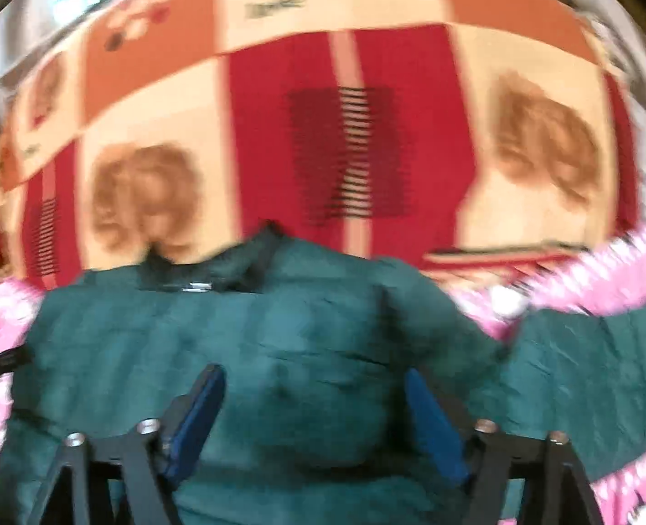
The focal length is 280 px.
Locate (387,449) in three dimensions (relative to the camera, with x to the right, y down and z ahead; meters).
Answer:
(0.041, 0.113, 0.142)

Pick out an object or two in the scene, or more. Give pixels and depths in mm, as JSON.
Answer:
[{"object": "jacket", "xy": [264, 336], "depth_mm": 201}]

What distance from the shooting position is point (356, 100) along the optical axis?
268mm

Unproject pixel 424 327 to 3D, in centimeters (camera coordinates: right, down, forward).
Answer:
(7.7, 4.8, 20.0)

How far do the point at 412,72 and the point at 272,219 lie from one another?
0.23m

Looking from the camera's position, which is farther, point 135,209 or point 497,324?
point 135,209

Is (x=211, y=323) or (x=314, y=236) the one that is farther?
(x=314, y=236)

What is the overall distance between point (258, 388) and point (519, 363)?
0.18 metres

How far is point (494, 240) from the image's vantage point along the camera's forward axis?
0.28 meters

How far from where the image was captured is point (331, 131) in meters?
0.28

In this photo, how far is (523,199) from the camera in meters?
0.28

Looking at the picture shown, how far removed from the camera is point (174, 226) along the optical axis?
302 millimetres

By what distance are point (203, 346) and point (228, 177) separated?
18.6 cm

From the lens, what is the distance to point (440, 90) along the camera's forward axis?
258 mm

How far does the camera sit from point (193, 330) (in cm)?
20.1

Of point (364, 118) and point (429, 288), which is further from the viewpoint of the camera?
point (364, 118)

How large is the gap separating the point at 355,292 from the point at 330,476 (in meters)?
0.14

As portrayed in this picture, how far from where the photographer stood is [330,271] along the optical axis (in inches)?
10.00
